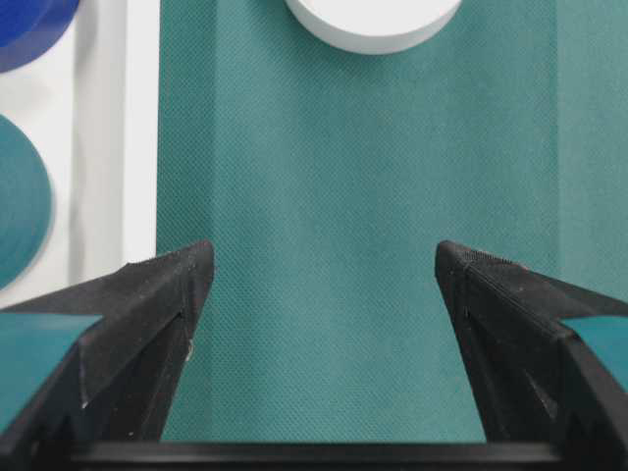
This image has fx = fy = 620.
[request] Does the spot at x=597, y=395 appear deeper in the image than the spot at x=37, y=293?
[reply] no
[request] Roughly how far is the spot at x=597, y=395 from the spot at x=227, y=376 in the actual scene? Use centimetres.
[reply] It comes to 15.8 cm.
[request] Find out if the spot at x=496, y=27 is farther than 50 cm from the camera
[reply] no
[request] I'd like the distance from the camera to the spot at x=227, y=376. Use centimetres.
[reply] The camera is 22.5 cm from the spot at x=227, y=376.
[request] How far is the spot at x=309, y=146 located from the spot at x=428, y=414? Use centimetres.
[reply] Roughly 10.7 cm in a straight line.
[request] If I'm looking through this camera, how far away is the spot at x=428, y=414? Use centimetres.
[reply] Roughly 22.5 cm.
